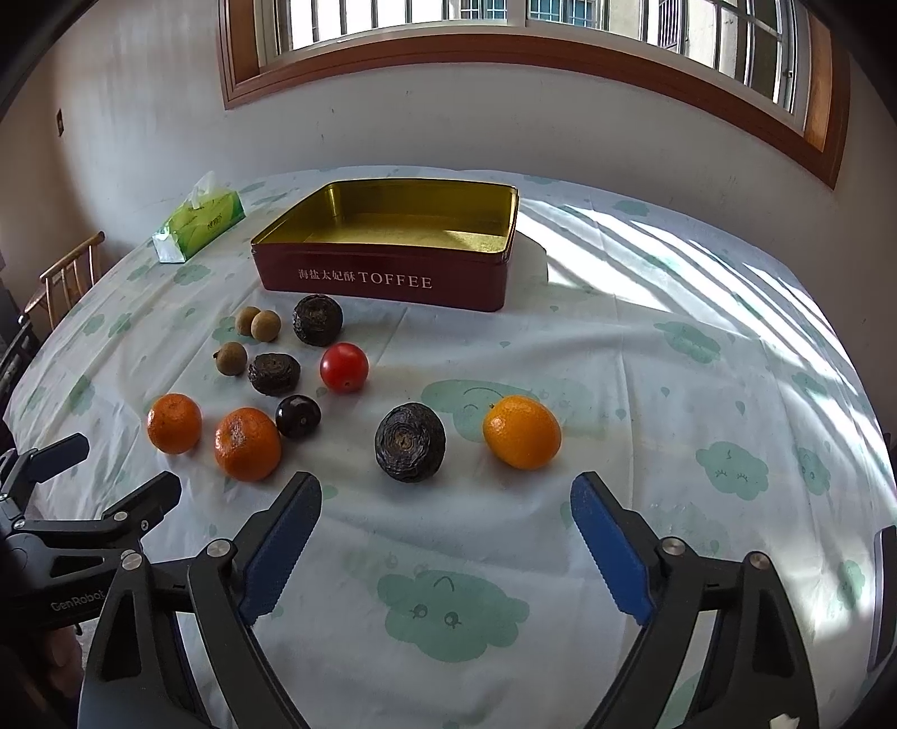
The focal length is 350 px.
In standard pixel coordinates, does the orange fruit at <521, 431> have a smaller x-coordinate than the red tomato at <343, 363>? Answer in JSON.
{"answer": "no"}

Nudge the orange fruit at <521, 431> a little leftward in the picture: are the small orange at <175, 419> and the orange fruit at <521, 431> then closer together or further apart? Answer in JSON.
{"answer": "closer together"}

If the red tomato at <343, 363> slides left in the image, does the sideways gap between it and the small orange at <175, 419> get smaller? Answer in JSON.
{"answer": "yes"}

